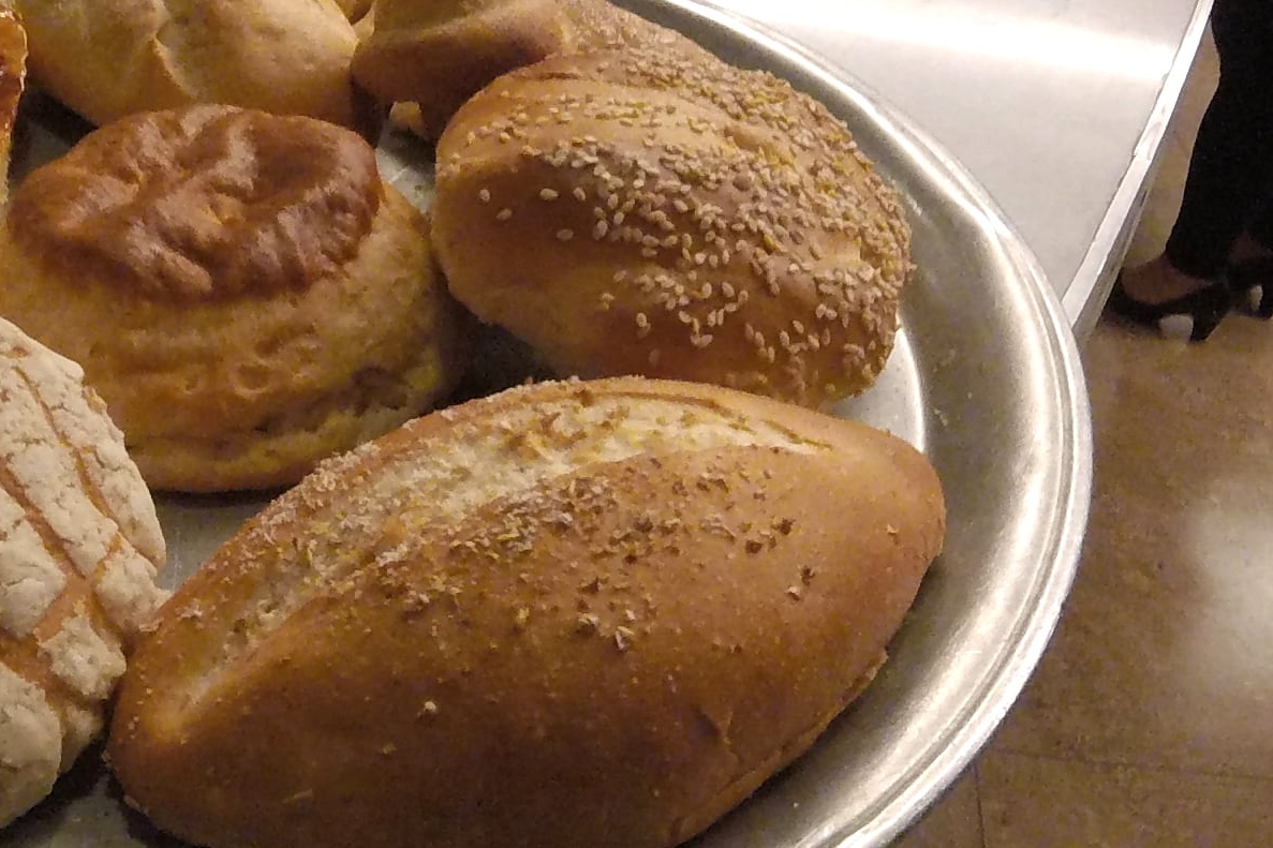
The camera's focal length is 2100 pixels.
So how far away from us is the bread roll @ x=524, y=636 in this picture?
35.8 cm
